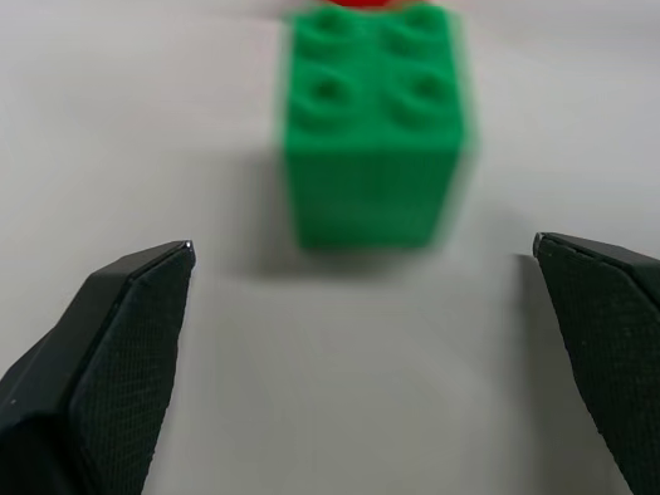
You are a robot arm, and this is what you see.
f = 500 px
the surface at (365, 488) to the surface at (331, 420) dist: 0.5 inches
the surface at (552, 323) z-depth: 4.0 inches
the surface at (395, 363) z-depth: 3.9 inches
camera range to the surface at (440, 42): 3.5 inches
